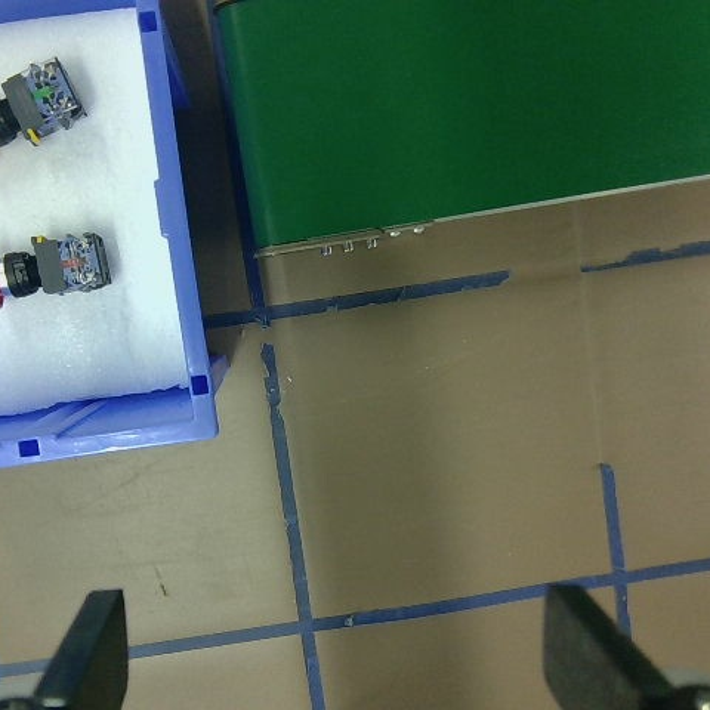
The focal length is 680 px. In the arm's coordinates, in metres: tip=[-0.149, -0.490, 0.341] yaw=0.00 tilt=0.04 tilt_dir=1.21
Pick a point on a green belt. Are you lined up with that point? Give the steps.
Green belt: at (465, 105)
Where the gripper would land: (287, 402)
Gap right in the image: about 0.110 m
Gap up in the image: about 0.193 m
Image right, in the arm's axes = (cos(yaw), sin(yaw)) = (cos(0.00), sin(0.00)) = (1.000, 0.000)
Image up, in the arm's axes = (-sin(yaw), cos(yaw)) = (0.000, 1.000)
Move = gap right * image right + gap up * image up = 0.110 * (1.000, 0.000) + 0.193 * (0.000, 1.000) = (0.110, 0.193) m
Target = tip + move = (-0.149, -0.490) + (0.110, 0.193) = (-0.039, -0.297) m
Length of the move = sqrt(0.110^2 + 0.193^2) = 0.222 m
Lined up (within 0.02 m)? 0.222 >= 0.02, so no
